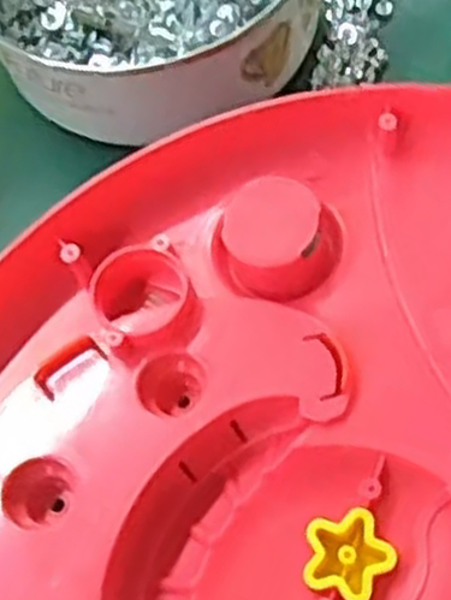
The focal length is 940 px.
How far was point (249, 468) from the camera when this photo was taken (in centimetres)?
30.1

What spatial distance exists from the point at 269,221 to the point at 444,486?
99mm

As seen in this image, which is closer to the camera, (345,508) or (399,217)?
(345,508)

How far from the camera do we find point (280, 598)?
27.5 centimetres

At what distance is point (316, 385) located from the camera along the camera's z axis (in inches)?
11.39

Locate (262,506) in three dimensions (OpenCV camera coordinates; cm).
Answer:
(1.2, 6.3, 28.7)

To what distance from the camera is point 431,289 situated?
0.300 m

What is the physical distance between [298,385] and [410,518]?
0.173ft

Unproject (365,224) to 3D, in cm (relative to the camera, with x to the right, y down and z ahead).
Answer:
(4.7, -2.6, 31.4)

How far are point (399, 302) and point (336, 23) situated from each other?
148 mm

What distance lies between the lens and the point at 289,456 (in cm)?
28.7

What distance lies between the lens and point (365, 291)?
0.997 ft

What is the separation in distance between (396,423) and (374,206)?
0.078 meters

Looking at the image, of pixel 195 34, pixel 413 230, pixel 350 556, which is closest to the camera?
pixel 350 556

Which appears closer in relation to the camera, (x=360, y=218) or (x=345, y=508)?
(x=345, y=508)

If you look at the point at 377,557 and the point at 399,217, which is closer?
the point at 377,557

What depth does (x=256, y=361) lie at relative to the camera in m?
0.296

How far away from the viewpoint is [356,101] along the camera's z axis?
313 millimetres

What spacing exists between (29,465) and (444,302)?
5.50 inches

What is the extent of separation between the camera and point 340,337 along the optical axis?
297 mm

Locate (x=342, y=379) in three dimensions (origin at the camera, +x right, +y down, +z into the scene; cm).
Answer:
(3.6, 2.5, 28.9)

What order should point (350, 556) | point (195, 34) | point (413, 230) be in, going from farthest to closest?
1. point (195, 34)
2. point (413, 230)
3. point (350, 556)

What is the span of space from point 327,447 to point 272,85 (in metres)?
0.155
